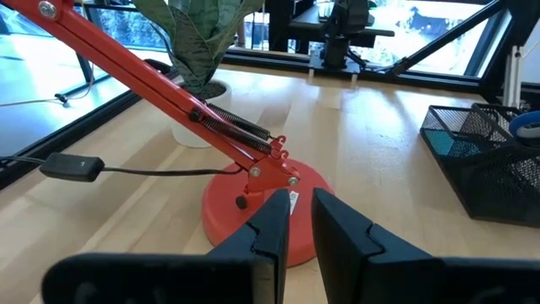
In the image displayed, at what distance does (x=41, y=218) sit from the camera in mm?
280

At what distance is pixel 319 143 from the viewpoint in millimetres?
431

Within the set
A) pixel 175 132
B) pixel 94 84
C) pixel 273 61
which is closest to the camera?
pixel 175 132

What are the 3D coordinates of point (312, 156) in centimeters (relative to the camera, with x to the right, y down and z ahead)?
(5.8, 0.2, 40.1)

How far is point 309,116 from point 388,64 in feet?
1.143

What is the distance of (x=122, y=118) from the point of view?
1.541 ft

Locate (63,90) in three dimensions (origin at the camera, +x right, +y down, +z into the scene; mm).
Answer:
(-1936, -594, 2503)

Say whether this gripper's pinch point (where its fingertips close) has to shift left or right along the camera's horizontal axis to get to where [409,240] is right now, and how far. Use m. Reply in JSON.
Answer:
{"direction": "right", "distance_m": 0.133}

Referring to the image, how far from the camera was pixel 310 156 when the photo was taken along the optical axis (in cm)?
40.0

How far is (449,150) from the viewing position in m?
0.390

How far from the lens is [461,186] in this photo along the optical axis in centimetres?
34.3

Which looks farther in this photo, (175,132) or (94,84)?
(94,84)

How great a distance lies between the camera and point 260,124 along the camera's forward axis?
18.52 inches

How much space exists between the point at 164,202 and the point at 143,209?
0.023 m

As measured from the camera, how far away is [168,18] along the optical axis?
0.313 metres

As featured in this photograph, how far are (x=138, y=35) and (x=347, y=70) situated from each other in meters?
3.028

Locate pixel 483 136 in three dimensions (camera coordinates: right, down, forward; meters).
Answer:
(0.250, -0.022, 0.321)

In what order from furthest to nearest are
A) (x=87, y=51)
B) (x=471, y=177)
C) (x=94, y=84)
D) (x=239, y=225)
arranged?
(x=94, y=84) → (x=471, y=177) → (x=239, y=225) → (x=87, y=51)

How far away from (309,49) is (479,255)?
3.014 feet

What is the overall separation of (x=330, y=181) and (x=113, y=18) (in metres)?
3.442

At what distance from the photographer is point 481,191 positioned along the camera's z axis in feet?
1.022

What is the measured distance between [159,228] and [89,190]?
0.112 metres

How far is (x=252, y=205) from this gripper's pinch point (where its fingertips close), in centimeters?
16.2

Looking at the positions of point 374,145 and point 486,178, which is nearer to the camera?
point 486,178

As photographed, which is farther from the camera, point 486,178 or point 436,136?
point 436,136

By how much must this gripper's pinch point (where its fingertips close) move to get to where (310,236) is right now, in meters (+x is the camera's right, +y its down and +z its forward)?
(0.025, 0.056, 0.141)

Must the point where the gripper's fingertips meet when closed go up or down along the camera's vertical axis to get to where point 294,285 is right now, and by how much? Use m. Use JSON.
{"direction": "down", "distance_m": 0.093}
